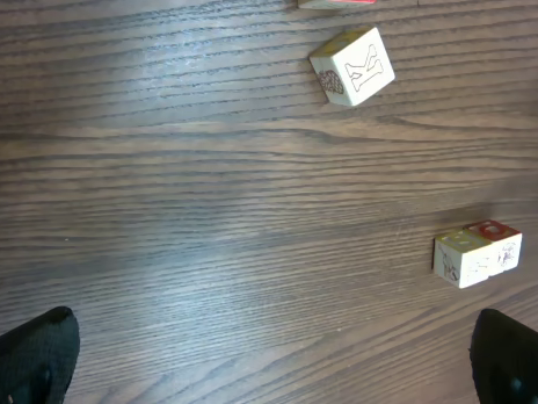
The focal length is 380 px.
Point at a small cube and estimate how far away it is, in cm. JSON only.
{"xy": [351, 63], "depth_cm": 19.4}
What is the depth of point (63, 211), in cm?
19.5
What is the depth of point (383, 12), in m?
0.224
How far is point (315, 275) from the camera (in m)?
0.267
